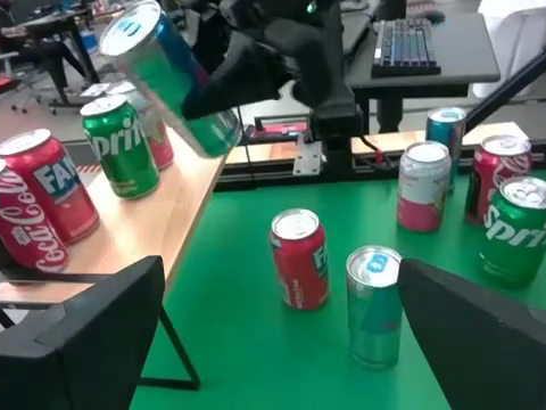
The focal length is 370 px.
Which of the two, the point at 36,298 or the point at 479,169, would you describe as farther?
the point at 479,169

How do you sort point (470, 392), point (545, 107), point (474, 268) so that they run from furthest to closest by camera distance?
point (545, 107)
point (474, 268)
point (470, 392)

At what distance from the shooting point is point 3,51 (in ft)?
12.12

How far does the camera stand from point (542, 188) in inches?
16.24

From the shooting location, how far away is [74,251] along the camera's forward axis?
40.1 centimetres

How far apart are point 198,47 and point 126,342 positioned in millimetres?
295

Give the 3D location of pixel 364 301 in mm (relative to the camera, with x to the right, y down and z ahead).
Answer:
(83, 88, 341)

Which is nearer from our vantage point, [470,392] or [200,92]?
[470,392]

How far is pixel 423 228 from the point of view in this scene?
55.2 centimetres

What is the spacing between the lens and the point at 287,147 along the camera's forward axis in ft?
2.67

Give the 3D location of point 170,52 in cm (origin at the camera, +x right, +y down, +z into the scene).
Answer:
(-7.2, -10.6, 25.3)

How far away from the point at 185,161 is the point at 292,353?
30.3 cm

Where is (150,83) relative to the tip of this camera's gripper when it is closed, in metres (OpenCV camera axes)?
(-0.091, -0.108, 0.151)

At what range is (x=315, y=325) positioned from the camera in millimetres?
457

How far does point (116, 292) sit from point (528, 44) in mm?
3065

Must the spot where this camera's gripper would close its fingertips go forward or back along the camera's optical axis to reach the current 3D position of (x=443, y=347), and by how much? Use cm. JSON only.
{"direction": "back", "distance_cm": 2.1}

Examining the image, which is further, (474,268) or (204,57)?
(474,268)

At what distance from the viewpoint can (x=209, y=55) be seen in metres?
0.33

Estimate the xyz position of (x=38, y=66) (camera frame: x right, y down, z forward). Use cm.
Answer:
(-254.7, -149.9, 381.2)

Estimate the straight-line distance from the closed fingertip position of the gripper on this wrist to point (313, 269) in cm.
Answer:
32.8

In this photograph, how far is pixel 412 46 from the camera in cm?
98.6

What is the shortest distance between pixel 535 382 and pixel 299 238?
345 millimetres

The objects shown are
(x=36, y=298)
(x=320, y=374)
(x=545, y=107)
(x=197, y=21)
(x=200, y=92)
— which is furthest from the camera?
(x=545, y=107)

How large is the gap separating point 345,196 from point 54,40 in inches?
165.96

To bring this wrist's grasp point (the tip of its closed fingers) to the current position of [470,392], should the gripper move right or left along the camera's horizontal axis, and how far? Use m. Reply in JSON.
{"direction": "right", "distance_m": 0.039}

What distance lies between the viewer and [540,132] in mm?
2167

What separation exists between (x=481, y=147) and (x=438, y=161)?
0.06 metres
